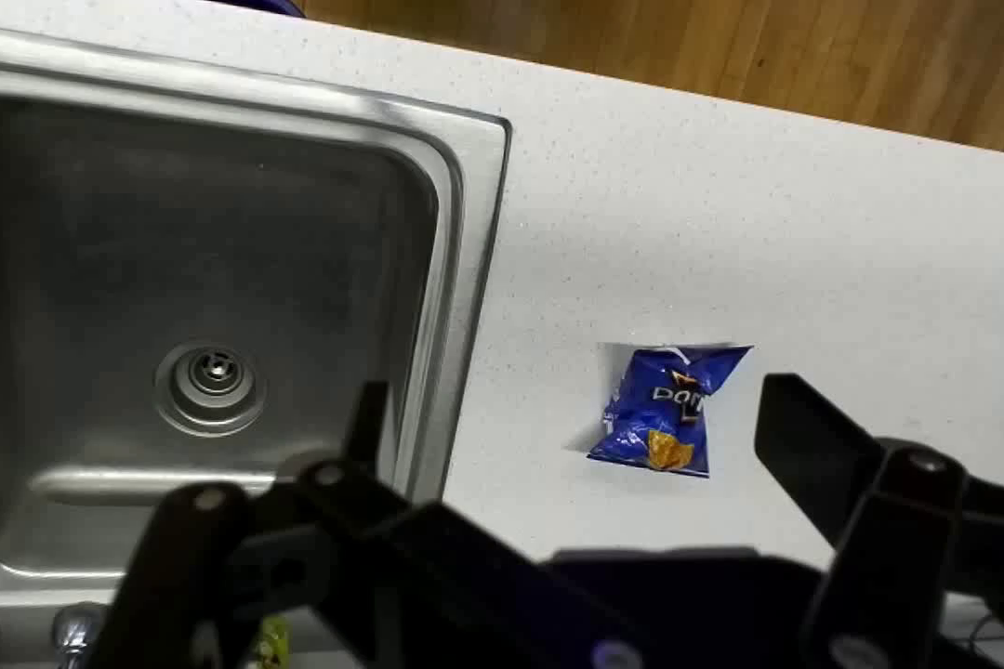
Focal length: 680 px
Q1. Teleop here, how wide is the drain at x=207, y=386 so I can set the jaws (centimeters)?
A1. 11.1 centimeters

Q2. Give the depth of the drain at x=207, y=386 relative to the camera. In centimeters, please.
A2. 73.9 centimeters

